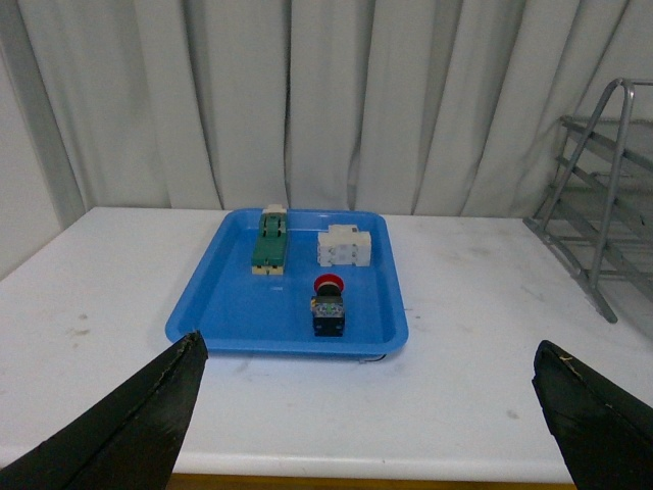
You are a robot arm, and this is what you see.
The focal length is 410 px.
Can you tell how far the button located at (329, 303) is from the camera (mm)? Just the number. 471
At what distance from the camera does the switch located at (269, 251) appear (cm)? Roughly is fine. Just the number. 57
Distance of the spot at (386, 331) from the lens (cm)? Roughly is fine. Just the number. 46
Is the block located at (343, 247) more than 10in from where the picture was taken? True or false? True.
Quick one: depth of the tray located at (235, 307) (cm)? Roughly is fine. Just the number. 51
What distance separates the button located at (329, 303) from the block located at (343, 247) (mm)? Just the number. 131
